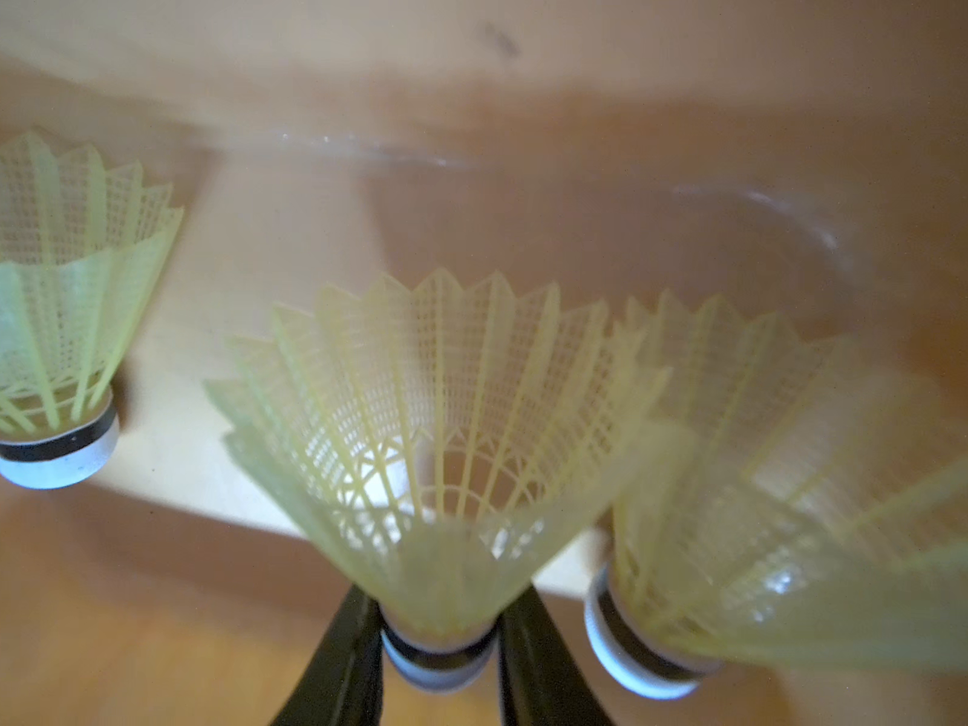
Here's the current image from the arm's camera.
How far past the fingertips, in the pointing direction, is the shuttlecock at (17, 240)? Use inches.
Roughly 1.8 inches
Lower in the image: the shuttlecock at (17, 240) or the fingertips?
The fingertips
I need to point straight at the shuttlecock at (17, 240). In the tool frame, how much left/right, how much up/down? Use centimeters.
Left by 11.4 centimeters and up by 6.5 centimeters
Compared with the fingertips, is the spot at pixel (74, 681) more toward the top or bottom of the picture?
Bottom
